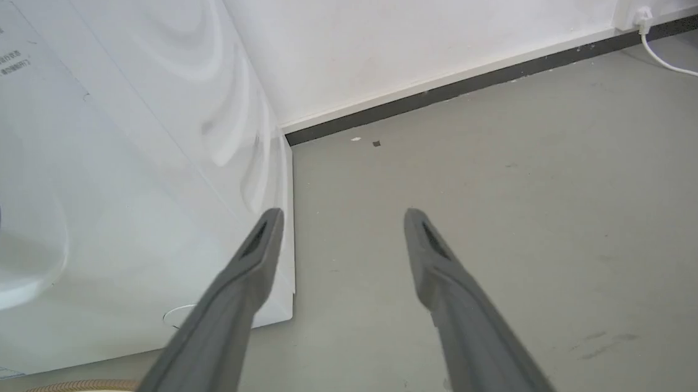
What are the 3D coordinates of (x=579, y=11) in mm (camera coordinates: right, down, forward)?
(544, -436, 719)

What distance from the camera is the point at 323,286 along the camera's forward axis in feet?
1.735

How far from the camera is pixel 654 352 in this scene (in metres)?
0.356

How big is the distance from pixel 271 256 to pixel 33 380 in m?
0.798

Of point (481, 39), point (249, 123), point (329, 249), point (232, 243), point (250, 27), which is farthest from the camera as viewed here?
point (481, 39)

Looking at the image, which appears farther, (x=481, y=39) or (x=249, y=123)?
(x=481, y=39)

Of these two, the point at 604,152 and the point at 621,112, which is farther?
the point at 621,112

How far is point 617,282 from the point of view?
1.387 feet

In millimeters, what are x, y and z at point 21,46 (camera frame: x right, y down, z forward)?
(-197, -90, 166)

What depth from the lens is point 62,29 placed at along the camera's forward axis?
0.183 m

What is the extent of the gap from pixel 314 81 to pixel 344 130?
0.529 ft

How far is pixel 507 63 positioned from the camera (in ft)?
2.484

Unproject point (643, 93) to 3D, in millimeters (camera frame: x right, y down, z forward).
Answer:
(640, -224, 660)

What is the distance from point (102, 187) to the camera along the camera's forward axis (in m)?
0.243

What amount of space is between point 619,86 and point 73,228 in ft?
3.313

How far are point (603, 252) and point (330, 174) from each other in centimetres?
52.2

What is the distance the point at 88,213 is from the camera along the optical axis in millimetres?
259

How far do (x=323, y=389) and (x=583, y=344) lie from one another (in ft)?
1.127

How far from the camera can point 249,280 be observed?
0.078 meters

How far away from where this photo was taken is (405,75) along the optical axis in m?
0.751

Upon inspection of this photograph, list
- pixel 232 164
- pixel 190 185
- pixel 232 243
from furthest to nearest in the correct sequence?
pixel 232 164, pixel 232 243, pixel 190 185

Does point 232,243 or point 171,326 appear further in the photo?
point 171,326

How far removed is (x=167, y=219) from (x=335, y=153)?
1.749 feet
